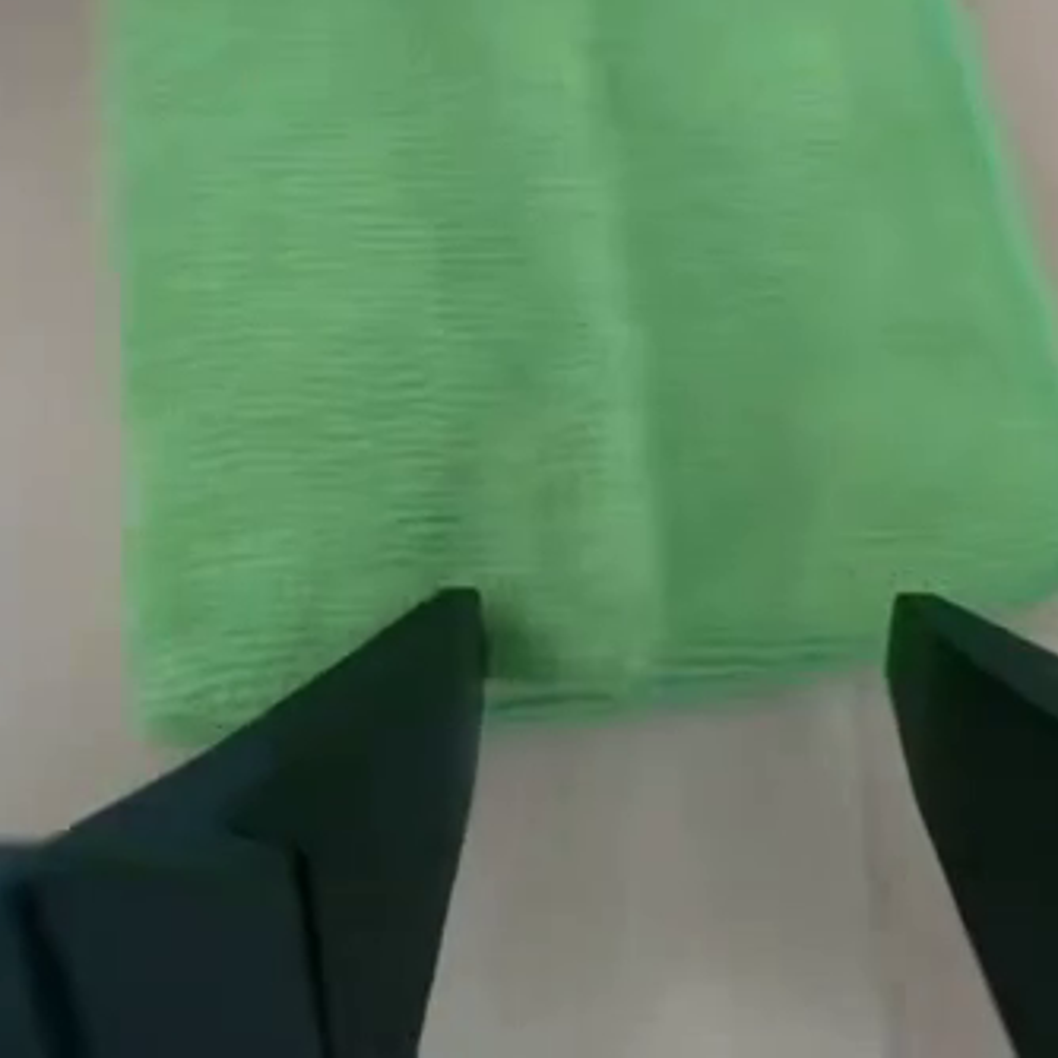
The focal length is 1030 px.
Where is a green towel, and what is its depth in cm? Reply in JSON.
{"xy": [593, 343], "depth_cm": 12.8}
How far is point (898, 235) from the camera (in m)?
0.140
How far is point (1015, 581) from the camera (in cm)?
13.0
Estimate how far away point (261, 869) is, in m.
0.055
